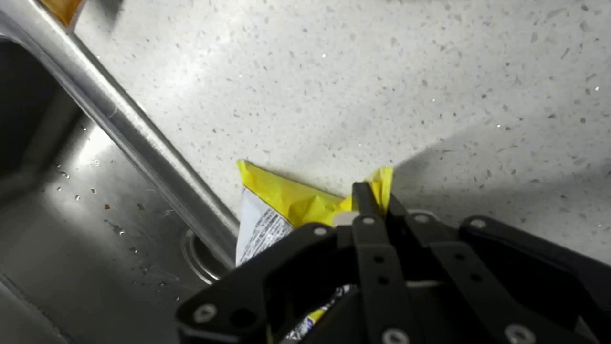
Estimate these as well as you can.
the surface at (242, 38) / the surface at (296, 129) distance:
5.8 centimetres
more distant: the surface at (242, 38) or the surface at (33, 77):
The surface at (33, 77)
deeper of the surface at (490, 277) and the surface at (419, 174):
The surface at (419, 174)
the surface at (329, 118) depth (from camera):
19.3 centimetres
range the surface at (329, 118) to the surface at (419, 174):
5.8 centimetres
